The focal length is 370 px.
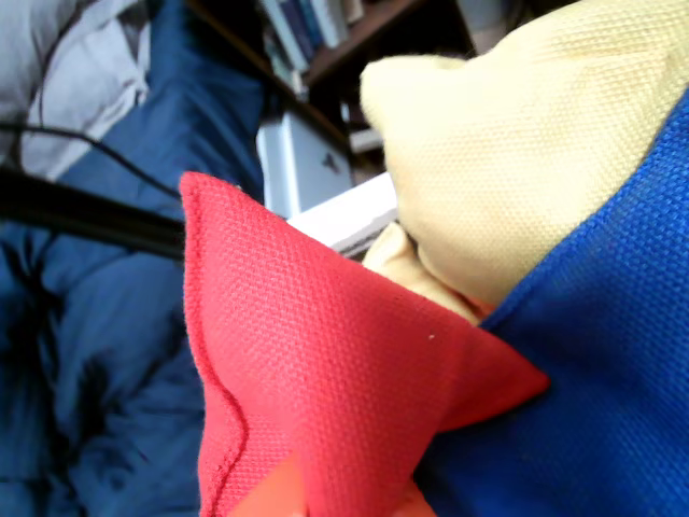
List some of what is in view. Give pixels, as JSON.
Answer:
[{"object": "red bag", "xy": [324, 377]}, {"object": "yellow beanbag", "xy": [517, 141]}, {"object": "blue beanbag", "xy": [614, 357]}]

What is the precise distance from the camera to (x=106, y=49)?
460mm

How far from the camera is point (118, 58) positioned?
1.491 feet
